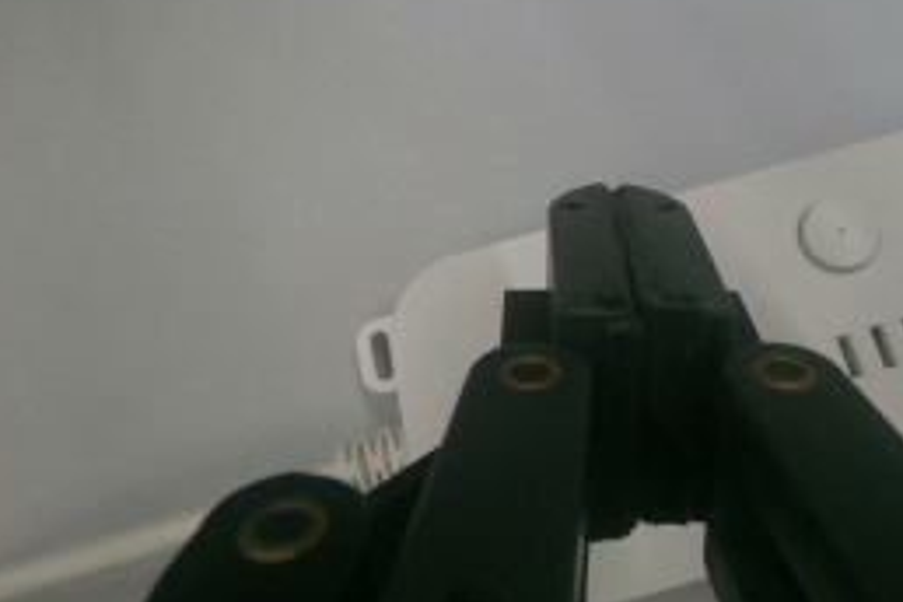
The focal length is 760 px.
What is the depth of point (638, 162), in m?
0.184
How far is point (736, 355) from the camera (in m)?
0.073
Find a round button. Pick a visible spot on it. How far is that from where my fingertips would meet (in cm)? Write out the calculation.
Where the fingertips would meet: pixel (590, 257), depth ~ 11.2 cm
Round button: pixel (838, 232), depth ~ 14.2 cm
Forward = object depth - fingertip depth = 14.2 - 11.2 = 3.0 cm
Right of the fingertips ~ 4.9 cm
Down from the fingertips ~ -0.2 cm
Straight-line distance = sqrt(forward**2 + right**2 + down**2) = sqrt(3.0**2 + 4.9**2 + (-0.2)**2) = 5.7 cm
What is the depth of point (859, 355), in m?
0.136
